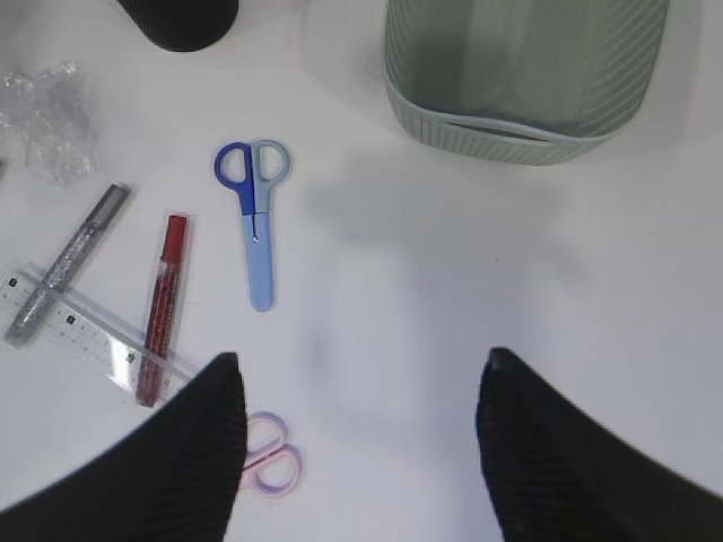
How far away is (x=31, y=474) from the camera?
37.7 cm

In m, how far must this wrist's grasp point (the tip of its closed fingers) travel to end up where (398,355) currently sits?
0.260

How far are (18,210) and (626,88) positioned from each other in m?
0.419

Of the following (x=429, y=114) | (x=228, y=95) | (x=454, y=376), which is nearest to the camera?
(x=429, y=114)

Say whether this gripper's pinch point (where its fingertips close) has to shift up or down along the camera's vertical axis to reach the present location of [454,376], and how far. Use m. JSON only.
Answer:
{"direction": "down", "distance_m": 0.059}

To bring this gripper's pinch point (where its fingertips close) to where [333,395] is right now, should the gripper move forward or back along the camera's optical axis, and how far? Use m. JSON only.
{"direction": "forward", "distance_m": 0.253}

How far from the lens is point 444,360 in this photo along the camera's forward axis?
373 mm

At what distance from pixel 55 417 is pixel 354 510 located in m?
0.213

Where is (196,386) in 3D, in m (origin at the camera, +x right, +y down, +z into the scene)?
(-0.030, 0.024, 0.099)

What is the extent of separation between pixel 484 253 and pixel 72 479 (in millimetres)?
334

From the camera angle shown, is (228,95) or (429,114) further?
(228,95)

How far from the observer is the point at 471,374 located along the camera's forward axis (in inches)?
14.60

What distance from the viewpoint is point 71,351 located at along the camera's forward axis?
389mm

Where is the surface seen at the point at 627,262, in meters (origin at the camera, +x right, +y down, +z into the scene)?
(0.178, 0.009, 0.376)

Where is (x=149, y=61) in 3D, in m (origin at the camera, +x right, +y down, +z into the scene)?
(-0.162, -0.142, 0.422)

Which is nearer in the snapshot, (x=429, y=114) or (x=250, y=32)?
(x=429, y=114)

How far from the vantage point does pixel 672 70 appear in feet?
1.295

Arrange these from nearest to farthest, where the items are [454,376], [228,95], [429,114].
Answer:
1. [429,114]
2. [454,376]
3. [228,95]

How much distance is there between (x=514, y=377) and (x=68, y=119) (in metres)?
0.419

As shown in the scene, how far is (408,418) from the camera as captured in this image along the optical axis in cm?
36.9

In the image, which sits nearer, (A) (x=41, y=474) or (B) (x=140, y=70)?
(A) (x=41, y=474)

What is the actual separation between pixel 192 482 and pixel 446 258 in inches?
12.24

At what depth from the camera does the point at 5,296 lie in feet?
1.293

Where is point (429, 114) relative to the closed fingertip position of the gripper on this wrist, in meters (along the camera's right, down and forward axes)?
(0.038, -0.101, 0.187)

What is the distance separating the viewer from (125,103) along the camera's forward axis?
0.417m

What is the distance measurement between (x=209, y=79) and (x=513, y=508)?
0.388 meters

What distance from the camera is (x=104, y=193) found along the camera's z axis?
0.406m
